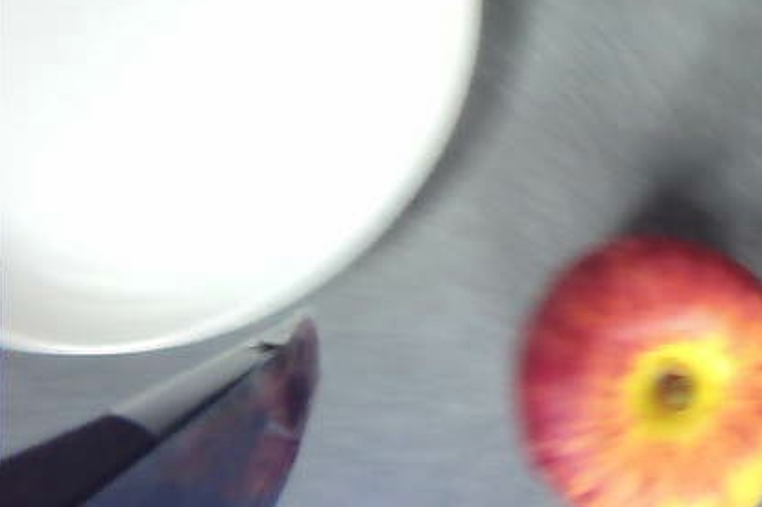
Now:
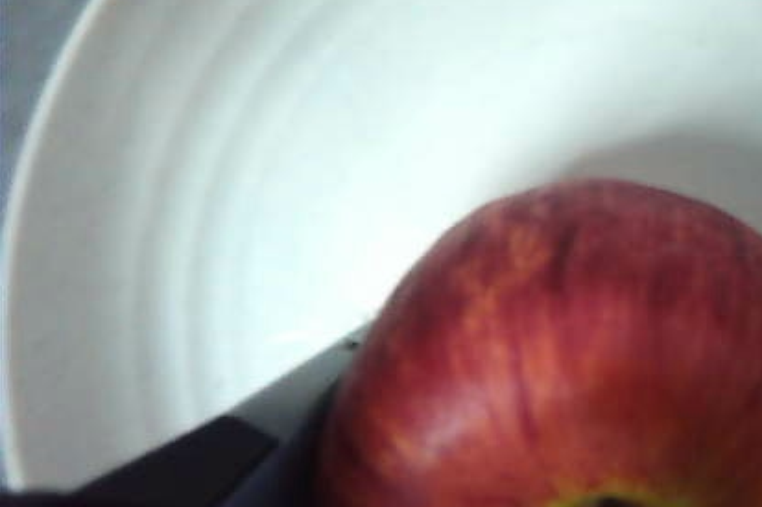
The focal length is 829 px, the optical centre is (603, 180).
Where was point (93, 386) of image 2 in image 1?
out of view
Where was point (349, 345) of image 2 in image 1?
on the gripper
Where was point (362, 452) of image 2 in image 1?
on the gripper
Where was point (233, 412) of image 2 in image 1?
on the gripper
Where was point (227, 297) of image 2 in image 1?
out of view
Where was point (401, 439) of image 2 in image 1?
moved
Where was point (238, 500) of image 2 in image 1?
on the gripper
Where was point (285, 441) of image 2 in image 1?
on the gripper
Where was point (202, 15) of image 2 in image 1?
out of view
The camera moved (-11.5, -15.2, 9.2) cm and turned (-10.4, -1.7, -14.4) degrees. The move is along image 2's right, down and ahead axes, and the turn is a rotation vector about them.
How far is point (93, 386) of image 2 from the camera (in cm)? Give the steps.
In image 1: out of view, so can't triangulate
Estimated depth ≈ 13.7 cm
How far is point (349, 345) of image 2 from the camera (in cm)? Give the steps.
In image 1: it moves with the camera, so can't triangulate
Estimated depth ≈ 11.7 cm
